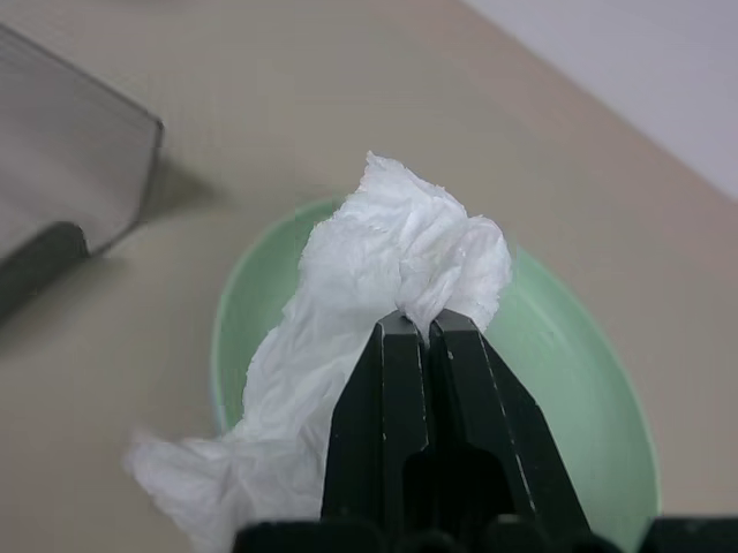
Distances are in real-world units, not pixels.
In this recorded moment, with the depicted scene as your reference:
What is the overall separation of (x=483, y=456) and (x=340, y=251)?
0.071 metres

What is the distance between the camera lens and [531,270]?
0.920ft

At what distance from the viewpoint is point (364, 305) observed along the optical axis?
115mm

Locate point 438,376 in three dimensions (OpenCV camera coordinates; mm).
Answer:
(13, 17, 76)

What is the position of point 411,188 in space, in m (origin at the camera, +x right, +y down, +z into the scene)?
(0.014, -0.024, 0.125)

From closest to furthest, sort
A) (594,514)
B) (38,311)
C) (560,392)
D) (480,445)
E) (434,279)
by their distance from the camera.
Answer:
(480,445) → (434,279) → (38,311) → (594,514) → (560,392)

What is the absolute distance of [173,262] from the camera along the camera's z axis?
202 mm

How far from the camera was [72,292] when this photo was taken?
17.8cm

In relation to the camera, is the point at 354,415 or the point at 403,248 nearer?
the point at 354,415

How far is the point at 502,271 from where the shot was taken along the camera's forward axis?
116 mm

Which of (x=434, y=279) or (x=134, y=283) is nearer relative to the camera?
(x=434, y=279)

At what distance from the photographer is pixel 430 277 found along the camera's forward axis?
0.105m

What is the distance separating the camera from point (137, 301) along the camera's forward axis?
18.6 cm

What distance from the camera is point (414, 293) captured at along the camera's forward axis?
3.92 inches

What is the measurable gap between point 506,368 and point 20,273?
0.166 meters

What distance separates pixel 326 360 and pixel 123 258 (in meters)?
0.128

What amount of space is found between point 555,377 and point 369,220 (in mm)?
177

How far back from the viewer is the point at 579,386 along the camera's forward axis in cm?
25.0

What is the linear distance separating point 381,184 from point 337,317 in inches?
1.57

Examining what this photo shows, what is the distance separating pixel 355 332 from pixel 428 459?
0.177 ft

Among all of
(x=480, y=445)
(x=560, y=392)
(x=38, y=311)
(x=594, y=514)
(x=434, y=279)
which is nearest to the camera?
(x=480, y=445)

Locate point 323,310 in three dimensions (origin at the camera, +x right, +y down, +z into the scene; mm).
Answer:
(-10, 9, 118)

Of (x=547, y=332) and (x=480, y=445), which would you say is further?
(x=547, y=332)
